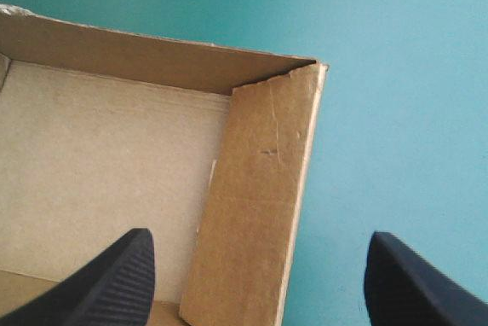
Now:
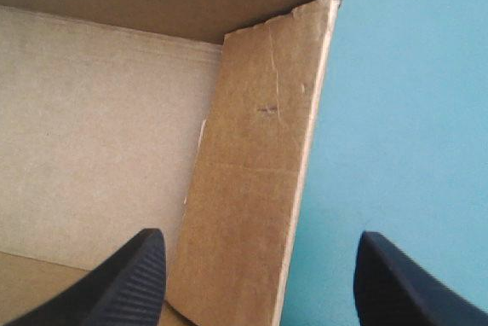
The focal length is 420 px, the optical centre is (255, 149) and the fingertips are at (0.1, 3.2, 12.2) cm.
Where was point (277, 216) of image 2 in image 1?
[278, 241]
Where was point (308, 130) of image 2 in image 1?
[303, 170]
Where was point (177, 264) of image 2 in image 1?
[191, 284]
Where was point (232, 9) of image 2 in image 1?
[239, 70]
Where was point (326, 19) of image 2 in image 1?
[316, 80]
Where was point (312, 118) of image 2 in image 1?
[305, 159]
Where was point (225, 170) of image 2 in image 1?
[233, 202]
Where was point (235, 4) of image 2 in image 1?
[241, 67]
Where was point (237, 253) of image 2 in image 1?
[243, 272]
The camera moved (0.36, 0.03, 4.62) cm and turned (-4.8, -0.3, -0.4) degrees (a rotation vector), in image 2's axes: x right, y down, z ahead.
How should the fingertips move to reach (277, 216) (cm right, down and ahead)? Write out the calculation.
In image 1: (278, 241)
Lens distortion: small, but the shift is too small to rely on once the turn is undone
Estimated depth ≈ 20.4 cm
Right of the camera = (x − centre x) × depth ÷ focal length = (277 − 255) × 20.4 ÷ 420 = 1.1 cm
Down from the camera = (y − centre y) × depth ÷ focal length = (216 − 149) × 20.4 ÷ 420 = 3.3 cm
From the fingertips = (right, down, depth) − fingertips = (1.1, 3.3, 20.4) − (0.1, 3.2, 12.2) = (1.0, 0.1, 8.2) cm
If I closed now, would that point be between the fingertips? no
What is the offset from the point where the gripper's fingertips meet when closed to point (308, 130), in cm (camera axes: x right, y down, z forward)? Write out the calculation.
In image 1: (303, 170)
Lens distortion: small
Corrected for the turn = (303, 170) rotated by (4.8, 0.3, 0.4) degrees = (305, 135)
Parallax in y = 135 − 130 = 5 px, too small to triangulate
Estimated depth ≈ 20.3 cm
Right of the camera = (x − centre x) × depth ÷ focal length = (308 − 255) × 20.3 ÷ 420 = 2.6 cm
Down from the camera = (y − centre y) × depth ÷ focal length = (130 − 149) × 20.3 ÷ 420 = -0.9 cm
From the fingertips = (right, down, depth) − fingertips = (2.6, -0.9, 20.3) − (0.1, 3.2, 12.2) = (2.5, -4.1, 8.1) cm
If I closed now, would that point be between the fingertips? no
